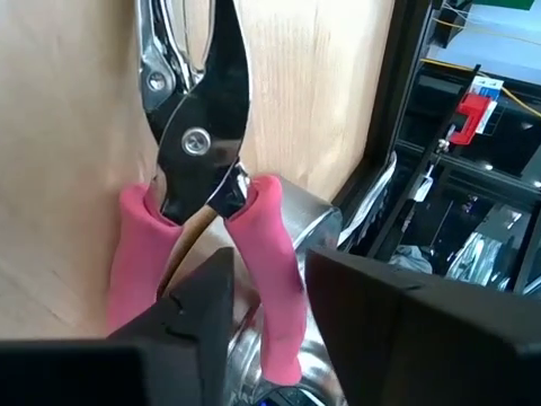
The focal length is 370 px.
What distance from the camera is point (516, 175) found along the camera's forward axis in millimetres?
3618

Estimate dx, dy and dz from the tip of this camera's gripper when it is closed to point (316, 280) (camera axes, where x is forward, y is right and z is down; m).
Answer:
(-0.011, 0.011, 0.002)

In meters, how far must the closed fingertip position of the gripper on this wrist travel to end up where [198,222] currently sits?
0.043

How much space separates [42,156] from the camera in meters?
0.074

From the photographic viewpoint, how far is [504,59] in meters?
3.665

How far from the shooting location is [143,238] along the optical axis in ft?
0.310

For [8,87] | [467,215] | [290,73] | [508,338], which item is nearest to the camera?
[508,338]

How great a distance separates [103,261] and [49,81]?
0.054 meters

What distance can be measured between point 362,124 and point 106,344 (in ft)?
0.944

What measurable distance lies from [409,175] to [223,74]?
2100mm

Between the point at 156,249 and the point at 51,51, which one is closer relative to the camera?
the point at 51,51

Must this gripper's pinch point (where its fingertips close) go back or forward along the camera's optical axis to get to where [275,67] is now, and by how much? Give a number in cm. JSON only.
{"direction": "forward", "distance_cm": 3.4}

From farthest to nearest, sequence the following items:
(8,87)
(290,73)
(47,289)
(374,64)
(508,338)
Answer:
1. (374,64)
2. (290,73)
3. (47,289)
4. (8,87)
5. (508,338)

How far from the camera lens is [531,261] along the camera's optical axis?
11.134 feet

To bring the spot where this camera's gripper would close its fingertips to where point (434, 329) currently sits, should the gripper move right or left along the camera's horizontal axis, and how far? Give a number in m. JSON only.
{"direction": "right", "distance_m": 0.021}

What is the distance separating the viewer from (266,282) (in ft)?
0.352

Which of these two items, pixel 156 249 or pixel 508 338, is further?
pixel 156 249

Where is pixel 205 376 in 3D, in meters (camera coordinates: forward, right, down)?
(0.062, -0.011, 0.030)

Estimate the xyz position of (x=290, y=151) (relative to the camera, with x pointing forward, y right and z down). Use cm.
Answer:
(19.2, 1.0, -2.7)

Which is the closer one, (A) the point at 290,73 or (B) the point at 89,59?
(B) the point at 89,59

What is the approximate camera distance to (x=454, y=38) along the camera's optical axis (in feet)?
12.930

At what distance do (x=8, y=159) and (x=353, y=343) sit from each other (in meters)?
0.079

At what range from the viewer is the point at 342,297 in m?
0.082

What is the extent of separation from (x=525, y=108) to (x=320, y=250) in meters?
4.372

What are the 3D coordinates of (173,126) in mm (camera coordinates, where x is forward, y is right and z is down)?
(80, -22, -17)

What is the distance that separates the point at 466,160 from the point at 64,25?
13.812 ft

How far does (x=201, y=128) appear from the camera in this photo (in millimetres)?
82
